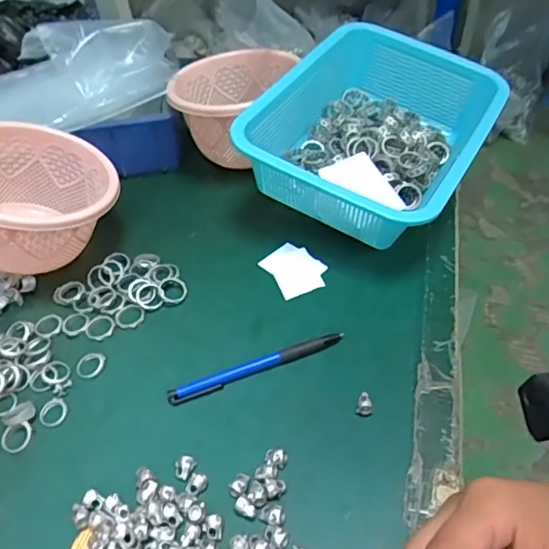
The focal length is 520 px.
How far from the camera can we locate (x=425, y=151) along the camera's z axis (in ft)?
1.69

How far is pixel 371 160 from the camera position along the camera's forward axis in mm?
497

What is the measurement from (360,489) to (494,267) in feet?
4.19

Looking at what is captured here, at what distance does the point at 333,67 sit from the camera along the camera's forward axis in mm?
597

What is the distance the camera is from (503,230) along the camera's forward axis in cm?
161.7

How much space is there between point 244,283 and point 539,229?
4.693 ft

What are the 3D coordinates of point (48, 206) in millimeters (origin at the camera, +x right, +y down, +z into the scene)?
(-235, -71, 536)

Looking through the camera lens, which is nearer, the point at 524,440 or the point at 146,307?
the point at 146,307

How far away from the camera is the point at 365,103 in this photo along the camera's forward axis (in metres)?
0.60

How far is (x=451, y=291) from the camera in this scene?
0.43 meters

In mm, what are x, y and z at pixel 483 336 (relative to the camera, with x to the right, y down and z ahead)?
(512, 153, 1262)

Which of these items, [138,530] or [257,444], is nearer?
[138,530]

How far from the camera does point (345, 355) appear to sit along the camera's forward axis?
398mm

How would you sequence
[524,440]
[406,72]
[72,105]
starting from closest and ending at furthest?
[72,105] < [406,72] < [524,440]

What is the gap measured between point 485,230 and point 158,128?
1332 millimetres

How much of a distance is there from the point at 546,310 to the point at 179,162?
1.13m

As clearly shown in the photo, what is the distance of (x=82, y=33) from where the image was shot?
557mm

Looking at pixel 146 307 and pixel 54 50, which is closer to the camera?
pixel 146 307

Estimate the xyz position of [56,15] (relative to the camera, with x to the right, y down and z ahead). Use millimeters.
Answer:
(-254, -300, 599)

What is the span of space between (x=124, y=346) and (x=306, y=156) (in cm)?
25.6

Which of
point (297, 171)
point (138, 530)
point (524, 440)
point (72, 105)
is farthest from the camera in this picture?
point (524, 440)

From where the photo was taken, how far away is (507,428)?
1.13 metres

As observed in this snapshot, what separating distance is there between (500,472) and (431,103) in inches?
33.33
